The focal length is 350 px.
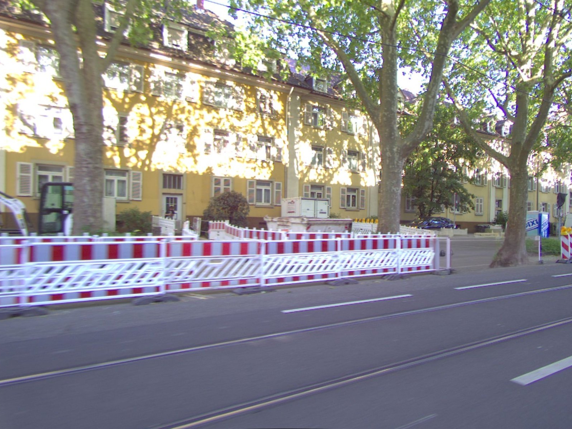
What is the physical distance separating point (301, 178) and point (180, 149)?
356 inches

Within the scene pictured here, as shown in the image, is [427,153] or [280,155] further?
[427,153]

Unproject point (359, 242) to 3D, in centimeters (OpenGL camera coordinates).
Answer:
(189, -70, -901)

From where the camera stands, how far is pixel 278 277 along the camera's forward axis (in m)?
7.75

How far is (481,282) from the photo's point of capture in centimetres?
838

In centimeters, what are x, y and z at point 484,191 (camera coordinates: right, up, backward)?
(2137, 241, -3777)

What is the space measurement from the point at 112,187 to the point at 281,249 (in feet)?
50.0

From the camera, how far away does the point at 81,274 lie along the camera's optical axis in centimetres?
725

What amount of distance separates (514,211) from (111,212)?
71.2 ft

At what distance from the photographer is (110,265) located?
7532 mm

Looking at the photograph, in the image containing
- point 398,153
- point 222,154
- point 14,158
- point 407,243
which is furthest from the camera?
point 222,154

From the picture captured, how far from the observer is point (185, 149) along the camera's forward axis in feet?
70.1

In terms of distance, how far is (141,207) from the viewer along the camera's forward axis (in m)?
20.2

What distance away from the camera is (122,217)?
57.3 ft

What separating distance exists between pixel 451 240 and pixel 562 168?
4783 cm

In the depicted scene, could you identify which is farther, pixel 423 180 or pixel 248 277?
pixel 423 180

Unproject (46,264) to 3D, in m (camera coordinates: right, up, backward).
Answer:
(-4.75, -0.95, -7.03)

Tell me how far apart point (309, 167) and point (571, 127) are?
66.8 feet

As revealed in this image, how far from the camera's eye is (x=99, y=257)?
236 inches

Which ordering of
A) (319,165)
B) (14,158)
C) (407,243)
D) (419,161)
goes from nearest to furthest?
(407,243) → (14,158) → (319,165) → (419,161)

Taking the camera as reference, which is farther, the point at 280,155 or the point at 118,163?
the point at 280,155

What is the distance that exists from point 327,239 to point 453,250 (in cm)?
493

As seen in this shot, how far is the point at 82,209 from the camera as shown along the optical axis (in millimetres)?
8777
